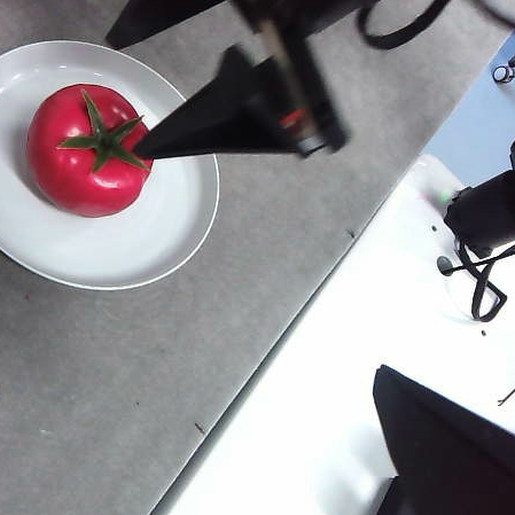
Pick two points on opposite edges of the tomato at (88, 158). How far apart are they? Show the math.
Real size ≈ 8.1 cm
Endpoints: (78, 84), (97, 215)
Apparent size = sqrt((97 - 78)^2 + (215 - 84)^2) = 132 px
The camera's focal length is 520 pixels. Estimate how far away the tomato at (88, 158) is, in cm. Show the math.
Depth = focal length * real size / apparent size = 520 * 8.1 / 132 = 31.9 cm
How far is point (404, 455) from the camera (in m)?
0.106
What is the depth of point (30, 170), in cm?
32.8
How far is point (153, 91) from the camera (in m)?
0.405
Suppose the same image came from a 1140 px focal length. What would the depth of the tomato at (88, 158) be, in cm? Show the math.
Depth = focal length * real size / apparent size = 1140 * 8.1 / 132 = 70.0 cm
